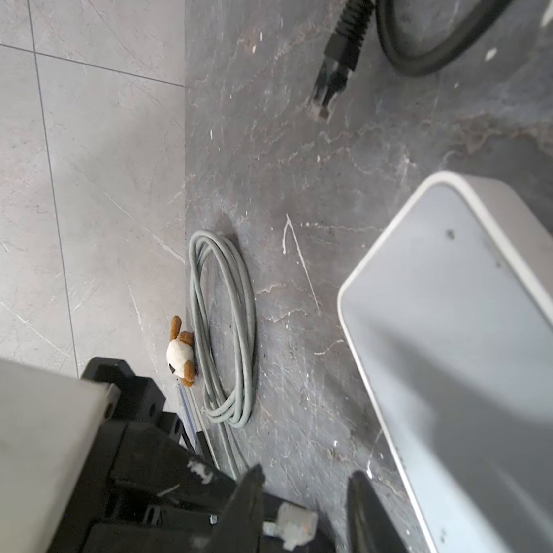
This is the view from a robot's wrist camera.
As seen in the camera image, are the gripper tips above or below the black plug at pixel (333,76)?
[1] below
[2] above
1
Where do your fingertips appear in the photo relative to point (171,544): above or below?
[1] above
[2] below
1
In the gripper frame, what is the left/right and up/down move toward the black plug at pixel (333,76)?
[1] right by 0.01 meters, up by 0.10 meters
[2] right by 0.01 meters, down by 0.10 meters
1
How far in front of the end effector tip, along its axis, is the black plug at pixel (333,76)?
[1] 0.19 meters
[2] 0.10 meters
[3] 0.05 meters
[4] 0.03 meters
2
